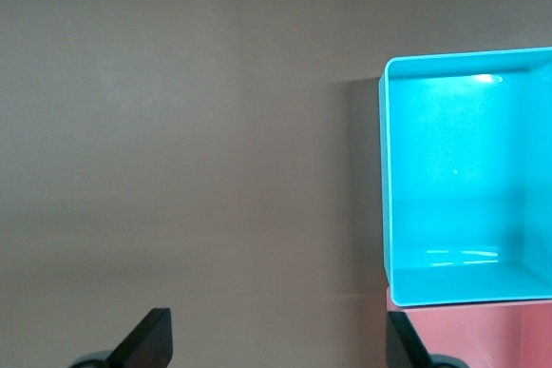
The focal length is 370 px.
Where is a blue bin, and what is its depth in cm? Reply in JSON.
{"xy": [482, 126], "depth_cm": 54.2}
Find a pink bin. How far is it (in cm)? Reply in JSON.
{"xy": [504, 339], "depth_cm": 59.8}
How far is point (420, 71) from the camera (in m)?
0.505
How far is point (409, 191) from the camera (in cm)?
56.1
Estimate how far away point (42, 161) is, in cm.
56.3
